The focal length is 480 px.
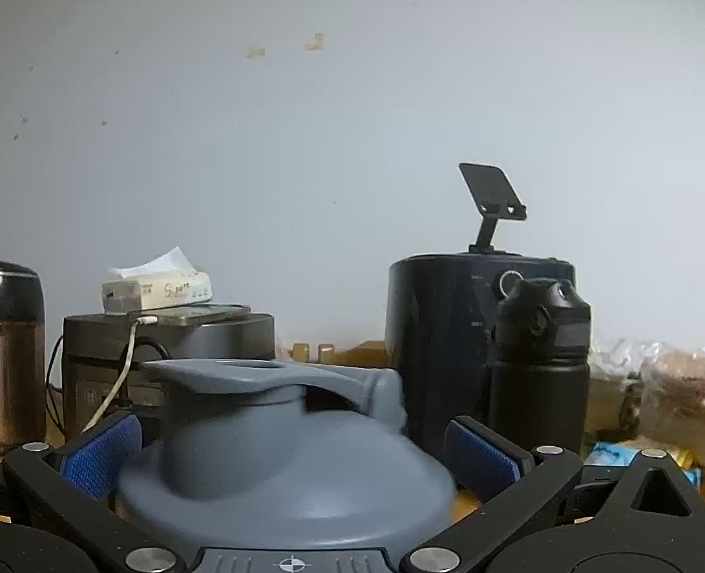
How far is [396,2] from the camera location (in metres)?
1.043

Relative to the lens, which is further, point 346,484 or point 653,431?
point 653,431

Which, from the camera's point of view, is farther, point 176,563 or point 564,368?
point 564,368

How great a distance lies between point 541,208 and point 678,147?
505 millimetres

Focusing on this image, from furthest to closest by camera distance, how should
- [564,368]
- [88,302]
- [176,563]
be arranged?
[88,302], [564,368], [176,563]

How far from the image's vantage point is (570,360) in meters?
0.298

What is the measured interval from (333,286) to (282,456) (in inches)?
36.07

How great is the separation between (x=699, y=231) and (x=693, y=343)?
0.955ft

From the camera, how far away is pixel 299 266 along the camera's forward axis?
100.8 centimetres

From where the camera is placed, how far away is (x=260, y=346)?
579 mm

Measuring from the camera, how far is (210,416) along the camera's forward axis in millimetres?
89

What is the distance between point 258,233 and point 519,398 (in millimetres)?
794

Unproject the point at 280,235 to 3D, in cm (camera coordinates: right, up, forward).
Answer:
(-15.1, 10.8, 101.0)

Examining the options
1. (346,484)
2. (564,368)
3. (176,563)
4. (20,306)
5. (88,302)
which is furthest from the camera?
(88,302)

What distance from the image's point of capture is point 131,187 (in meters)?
1.007

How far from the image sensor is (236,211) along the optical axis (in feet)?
3.315

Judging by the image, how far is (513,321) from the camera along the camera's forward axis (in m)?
0.312

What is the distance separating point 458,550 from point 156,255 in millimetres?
1045

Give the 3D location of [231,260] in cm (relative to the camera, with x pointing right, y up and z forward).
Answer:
(-25.8, 5.7, 100.6)

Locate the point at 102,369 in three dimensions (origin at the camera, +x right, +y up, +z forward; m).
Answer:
(-0.270, -0.090, 0.467)

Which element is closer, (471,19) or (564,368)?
(564,368)

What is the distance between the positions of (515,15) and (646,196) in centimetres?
55.7

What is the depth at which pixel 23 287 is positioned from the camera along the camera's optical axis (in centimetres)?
55.5
